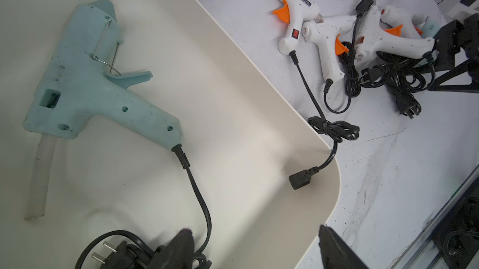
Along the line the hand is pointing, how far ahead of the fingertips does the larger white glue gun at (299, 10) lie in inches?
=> 10 in
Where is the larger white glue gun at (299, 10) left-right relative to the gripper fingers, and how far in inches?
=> 3 in to the right
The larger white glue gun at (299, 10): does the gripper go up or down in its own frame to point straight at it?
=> up
